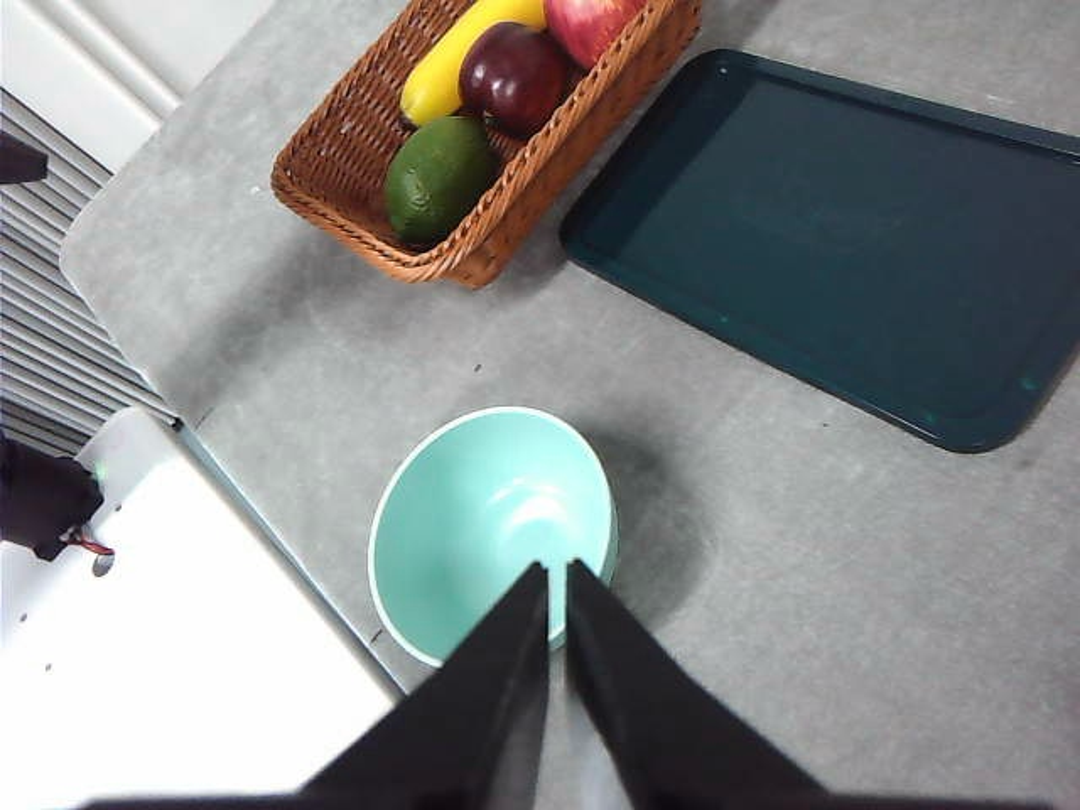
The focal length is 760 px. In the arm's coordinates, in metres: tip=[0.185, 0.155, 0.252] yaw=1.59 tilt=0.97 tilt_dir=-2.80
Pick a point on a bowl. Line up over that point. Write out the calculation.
Bowl: at (490, 525)
Where the gripper would land: (793, 747)
Offset right in the picture ≈ -0.134 m
Offset up in the picture ≈ 0.109 m
Picture right, in the arm's axes = (cos(yaw), sin(yaw)) = (cos(1.59), sin(1.59)) = (-0.019, 1.000)
Picture up, in the arm's axes = (-sin(yaw), cos(yaw)) = (-1.000, -0.019)
Move = offset right × picture right + offset up × picture up = -0.134 × (-0.019, 1.000) + 0.109 × (-1.000, -0.019) = (-0.106, -0.136) m
Target = tip + move = (0.185, 0.155) + (-0.106, -0.136) = (0.079, 0.019) m
Distance to move = √((-0.106)² + (-0.136)²) = 0.172 m
Lined up to begin with (within 0.02 m)? 0.172 ≥ 0.02, so no
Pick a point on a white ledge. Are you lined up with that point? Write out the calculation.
White ledge: at (152, 660)
Where the gripper would land: (793, 747)
Offset right in the picture ≈ -0.360 m
Offset up in the picture ≈ 0.060 m
Picture right, in the arm's axes = (cos(yaw), sin(yaw)) = (cos(1.59), sin(1.59)) = (-0.019, 1.000)
Picture up, in the arm's axes = (-sin(yaw), cos(yaw)) = (-1.000, -0.019)
Move = offset right × picture right + offset up × picture up = -0.360 × (-0.019, 1.000) + 0.060 × (-1.000, -0.019) = (-0.053, -0.361) m
Target = tip + move = (0.185, 0.155) + (-0.053, -0.361) = (0.132, -0.206) m
Distance to move = √((-0.053)² + (-0.361)²) = 0.365 m
Lined up (within 0.02 m)? 0.365 ≥ 0.02, so no
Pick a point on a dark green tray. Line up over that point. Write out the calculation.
Dark green tray: at (836, 237)
Where the gripper would land: (793, 747)
Offset right in the picture ≈ 0.059 m
Offset up in the picture ≈ 0.235 m
Picture right, in the arm's axes = (cos(yaw), sin(yaw)) = (cos(1.59), sin(1.59)) = (-0.019, 1.000)
Picture up, in the arm's axes = (-sin(yaw), cos(yaw)) = (-1.000, -0.019)
Move = offset right × picture right + offset up × picture up = 0.059 × (-0.019, 1.000) + 0.235 × (-1.000, -0.019) = (-0.236, 0.055) m
Target = tip + move = (0.185, 0.155) + (-0.236, 0.055) = (-0.051, 0.210) m
Distance to move = √((-0.236)² + 0.055²) = 0.242 m
Lined up to begin with (within 0.02 m)? 0.242 ≥ 0.02, so no
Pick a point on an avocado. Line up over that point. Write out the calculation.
Avocado: at (437, 178)
Where the gripper would land: (793, 747)
Offset right in the picture ≈ -0.153 m
Offset up in the picture ≈ 0.317 m
Picture right, in the arm's axes = (cos(yaw), sin(yaw)) = (cos(1.59), sin(1.59)) = (-0.019, 1.000)
Picture up, in the arm's axes = (-sin(yaw), cos(yaw)) = (-1.000, -0.019)
Move = offset right × picture right + offset up × picture up = -0.153 × (-0.019, 1.000) + 0.317 × (-1.000, -0.019) = (-0.314, -0.159) m
Target = tip + move = (0.185, 0.155) + (-0.314, -0.159) = (-0.129, -0.004) m
Distance to move = √((-0.314)² + (-0.159)²) = 0.352 m
Lined up to begin with (within 0.02 m)? 0.352 ≥ 0.02, so no
